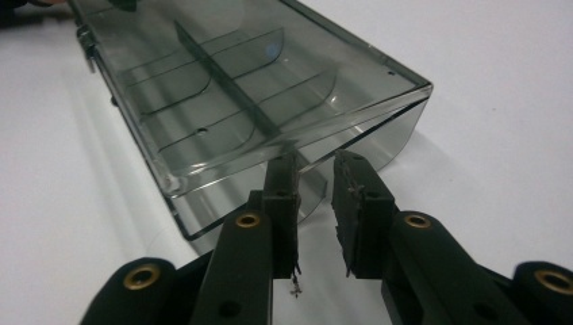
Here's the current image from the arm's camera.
Q1. What's the distance between pixel (192, 276) and pixel (339, 22)?
1: 0.453 m
2: 0.262 m
A1. 2

Q2. depth check: pixel (289, 293) vs pixel (192, 276), which is farther
1: pixel (289, 293)
2: pixel (192, 276)
A2. 1

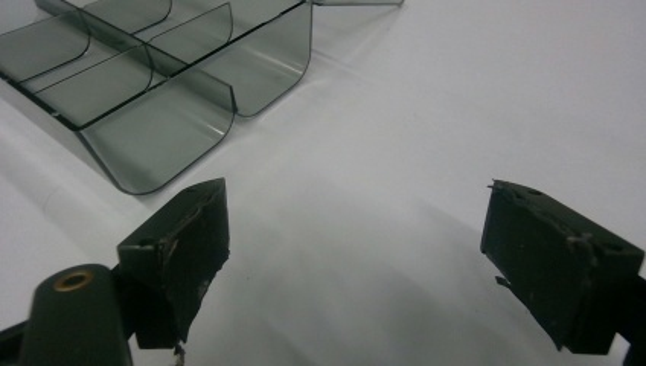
Q3. What's the distance between pixel (471, 316) and pixel (439, 115)?
1: 0.107 m
2: 0.075 m
A3. 1

Q4. depth check: pixel (439, 115) vs pixel (465, 246), which is farther
1: pixel (439, 115)
2: pixel (465, 246)
A4. 1

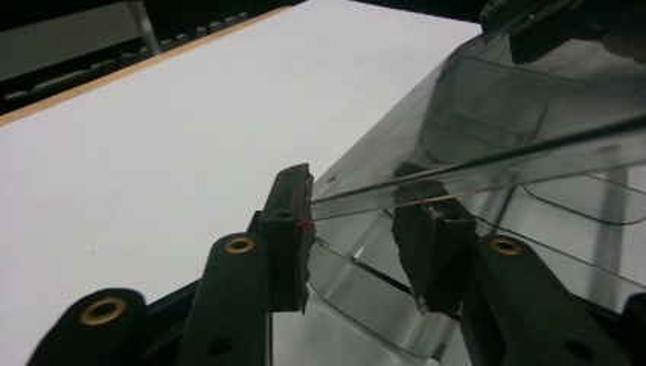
Q5. What's the distance between pixel (587, 203) and pixel (389, 224)?
1: 0.069 m
2: 0.112 m
A5. 2

Q6. depth check: pixel (500, 261) vs pixel (78, 185), which is farther
1: pixel (78, 185)
2: pixel (500, 261)
A6. 1

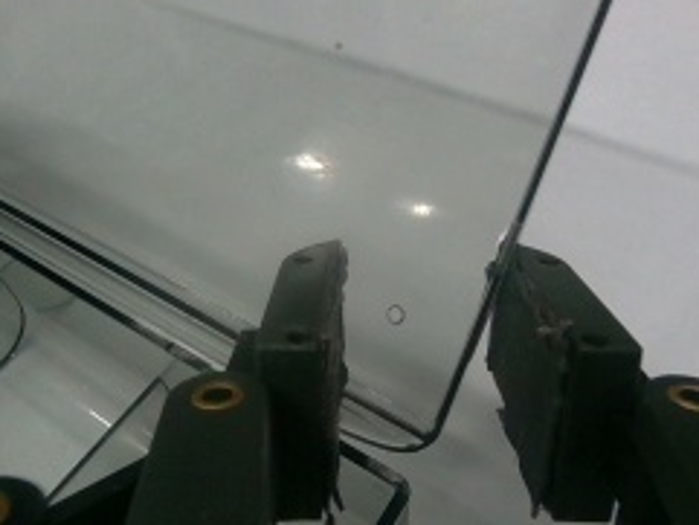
Q7. What's the distance between pixel (305, 462) and pixel (300, 433)?
A7. 0.004 m

Q8. depth check: pixel (59, 21) vs pixel (300, 433), which is farther
1: pixel (59, 21)
2: pixel (300, 433)
A8. 1

